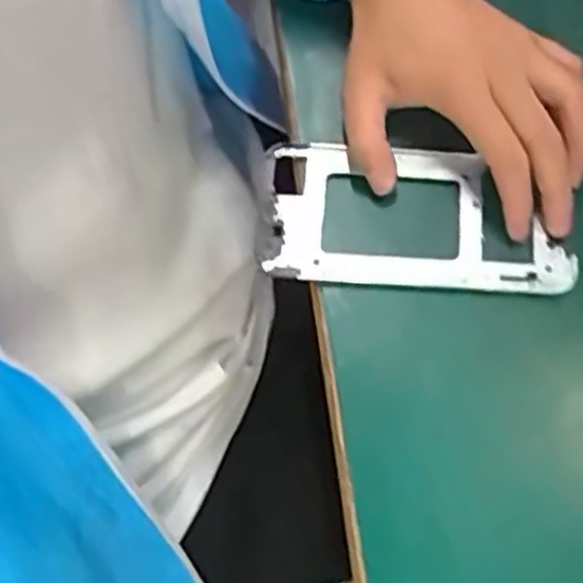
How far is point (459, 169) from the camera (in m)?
0.374
